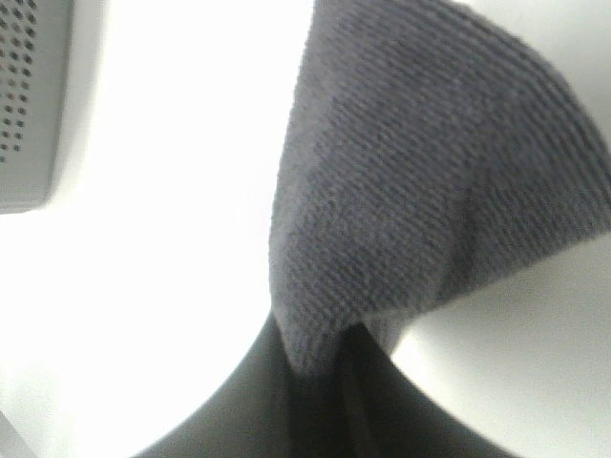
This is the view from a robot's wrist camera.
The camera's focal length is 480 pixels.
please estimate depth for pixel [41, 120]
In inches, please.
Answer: It's roughly 15.7 in from the lens.
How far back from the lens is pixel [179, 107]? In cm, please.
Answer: Maybe 35.4 cm.
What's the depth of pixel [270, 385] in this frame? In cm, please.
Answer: I'd say 8.0 cm.
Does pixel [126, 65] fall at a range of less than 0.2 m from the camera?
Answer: No.
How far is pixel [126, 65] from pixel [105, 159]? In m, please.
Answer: Roughly 0.079 m in a straight line.
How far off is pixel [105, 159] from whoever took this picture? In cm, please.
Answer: Looks like 39.9 cm.
